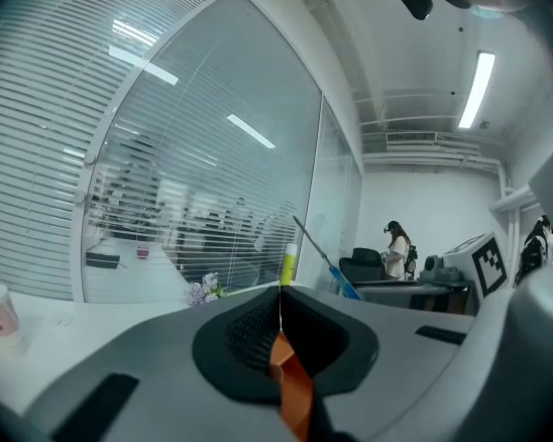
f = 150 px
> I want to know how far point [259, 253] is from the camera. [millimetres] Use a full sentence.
The distance from the camera to point [259, 253] is 773 millimetres.
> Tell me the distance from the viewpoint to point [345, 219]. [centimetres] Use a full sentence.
Point [345, 219] appears at a camera distance of 202.5 centimetres.
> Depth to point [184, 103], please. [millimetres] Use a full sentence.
Point [184, 103] has a depth from the camera of 382 millimetres.
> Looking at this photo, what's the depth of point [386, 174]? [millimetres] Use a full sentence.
The depth of point [386, 174] is 2732 millimetres.
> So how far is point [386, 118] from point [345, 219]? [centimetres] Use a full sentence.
The distance of point [386, 118] from point [345, 219] is about 208.7 centimetres.
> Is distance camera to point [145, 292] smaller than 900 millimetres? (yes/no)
Yes.
